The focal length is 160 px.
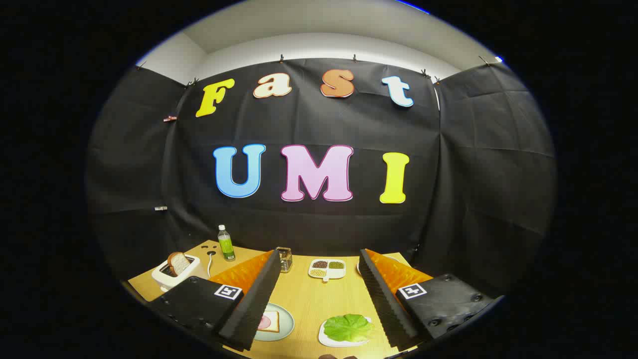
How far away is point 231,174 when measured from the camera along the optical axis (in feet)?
2.606

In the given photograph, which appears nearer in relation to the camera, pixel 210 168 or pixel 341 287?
pixel 341 287

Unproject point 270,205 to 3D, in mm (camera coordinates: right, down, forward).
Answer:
(-273, 115, 805)

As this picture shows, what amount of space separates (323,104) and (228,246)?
94.4 cm

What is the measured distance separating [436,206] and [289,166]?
2.897ft

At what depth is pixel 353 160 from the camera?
796 mm

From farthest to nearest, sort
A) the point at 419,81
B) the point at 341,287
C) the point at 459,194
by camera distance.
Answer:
the point at 419,81
the point at 459,194
the point at 341,287

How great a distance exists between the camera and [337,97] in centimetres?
77.2

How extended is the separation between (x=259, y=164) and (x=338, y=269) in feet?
2.237

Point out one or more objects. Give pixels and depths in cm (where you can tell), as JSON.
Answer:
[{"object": "green bottle", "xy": [226, 243], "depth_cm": 61.7}, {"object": "wooden table", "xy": [309, 299], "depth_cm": 42.0}, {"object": "small white tray", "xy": [330, 341]}, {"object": "white toaster", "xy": [170, 280]}, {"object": "pale round plate", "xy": [284, 324]}, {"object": "small metal-and-glass holder", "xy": [284, 259]}]

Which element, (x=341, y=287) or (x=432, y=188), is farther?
(x=432, y=188)

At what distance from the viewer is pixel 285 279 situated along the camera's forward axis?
540mm

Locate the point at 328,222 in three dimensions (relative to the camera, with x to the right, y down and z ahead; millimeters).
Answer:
(27, 210, 812)

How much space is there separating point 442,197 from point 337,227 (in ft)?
2.139

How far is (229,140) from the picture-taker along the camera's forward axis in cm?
78.2

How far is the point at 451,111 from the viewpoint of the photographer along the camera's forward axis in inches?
27.64

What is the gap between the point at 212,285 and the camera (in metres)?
0.061

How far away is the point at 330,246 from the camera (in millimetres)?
819
